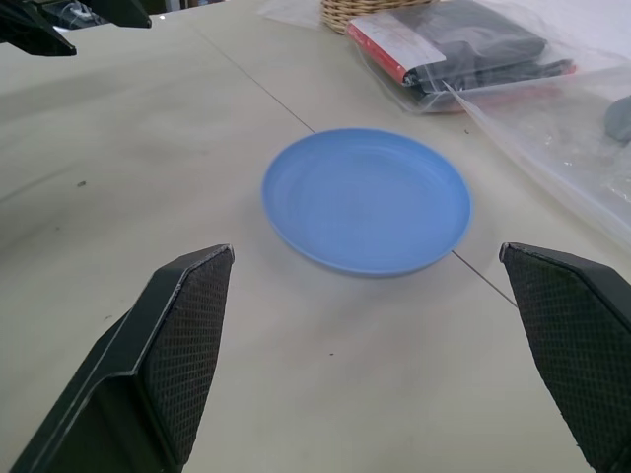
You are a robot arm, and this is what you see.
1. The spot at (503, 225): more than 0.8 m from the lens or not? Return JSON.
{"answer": false}
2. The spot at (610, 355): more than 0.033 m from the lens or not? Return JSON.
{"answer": true}
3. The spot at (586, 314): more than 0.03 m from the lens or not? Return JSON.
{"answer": true}
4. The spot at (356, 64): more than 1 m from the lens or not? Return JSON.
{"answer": false}
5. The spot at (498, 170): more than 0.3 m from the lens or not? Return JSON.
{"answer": true}
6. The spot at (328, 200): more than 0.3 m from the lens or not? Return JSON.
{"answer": true}
